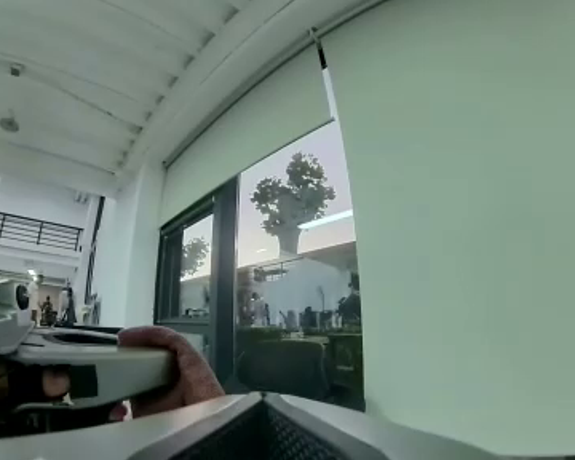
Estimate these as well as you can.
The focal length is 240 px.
Input: What depth does the camera see pixel (x=147, y=205) at?
Output: 2.05 m.
Input: From where this photo was taken, how far away is pixel (x=141, y=408)?
Output: 0.12 m.
Input: I need to know which of pixel (x=197, y=246) and pixel (x=310, y=328) is farther from the camera.
Output: Pixel (x=197, y=246).
Input: Measure pixel (x=310, y=328) to pixel (x=141, y=194), straight line.
Output: 1.98 m.
Input: How far does the camera sit from pixel (x=379, y=232)?
Output: 0.75 m.
Input: How far away does pixel (x=131, y=130) sit from the point where this was shot?
Output: 2.21 m.
Input: Depth estimate for pixel (x=141, y=194), please.
Output: 2.04 m.
Input: What is the direct line distance between pixel (x=131, y=130) and pixel (x=141, y=408)?
Output: 2.84 m.
